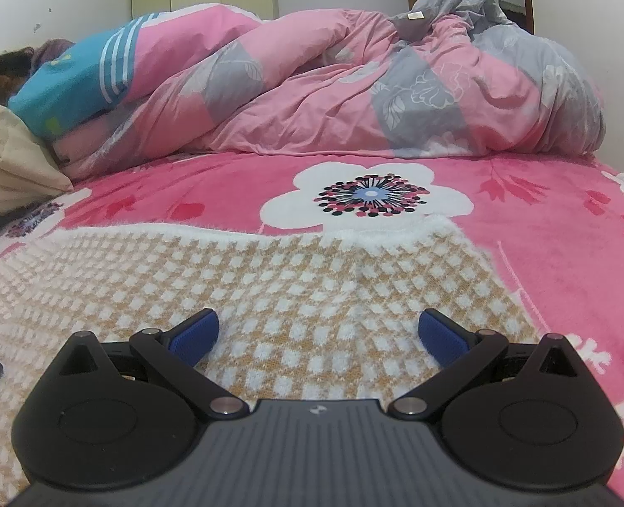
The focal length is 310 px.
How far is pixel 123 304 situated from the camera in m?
0.14

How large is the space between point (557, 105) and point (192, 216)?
65.6cm

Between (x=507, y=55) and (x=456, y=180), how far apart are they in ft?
1.21

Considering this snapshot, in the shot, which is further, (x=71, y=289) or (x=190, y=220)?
(x=190, y=220)

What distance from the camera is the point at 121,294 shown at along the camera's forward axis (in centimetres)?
14.8

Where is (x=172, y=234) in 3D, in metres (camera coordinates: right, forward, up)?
(-0.094, 0.197, 0.013)

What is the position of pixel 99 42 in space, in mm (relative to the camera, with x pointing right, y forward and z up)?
(-464, 439, 447)

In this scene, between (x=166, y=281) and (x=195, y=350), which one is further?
(x=166, y=281)

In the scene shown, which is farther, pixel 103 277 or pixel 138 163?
pixel 138 163

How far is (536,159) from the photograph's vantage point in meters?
0.46

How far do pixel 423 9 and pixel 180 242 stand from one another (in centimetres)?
78.5

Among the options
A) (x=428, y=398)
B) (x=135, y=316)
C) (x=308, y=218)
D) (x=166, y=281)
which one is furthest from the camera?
(x=308, y=218)

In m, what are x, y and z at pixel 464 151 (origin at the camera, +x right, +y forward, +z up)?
(0.258, 0.462, 0.170)

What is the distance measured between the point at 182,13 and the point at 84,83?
0.911ft

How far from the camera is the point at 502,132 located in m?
0.44

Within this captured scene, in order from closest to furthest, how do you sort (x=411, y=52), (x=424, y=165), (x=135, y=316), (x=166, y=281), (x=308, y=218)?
1. (x=135, y=316)
2. (x=166, y=281)
3. (x=308, y=218)
4. (x=424, y=165)
5. (x=411, y=52)

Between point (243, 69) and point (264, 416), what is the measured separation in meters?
0.65

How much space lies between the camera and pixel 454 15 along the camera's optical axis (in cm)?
55.0

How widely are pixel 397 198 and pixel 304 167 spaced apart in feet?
0.56

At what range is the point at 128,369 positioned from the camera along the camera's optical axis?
0.249 ft

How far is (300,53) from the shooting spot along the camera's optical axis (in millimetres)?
591

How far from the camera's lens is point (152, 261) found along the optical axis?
0.17 meters

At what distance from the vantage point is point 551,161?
18.10 inches
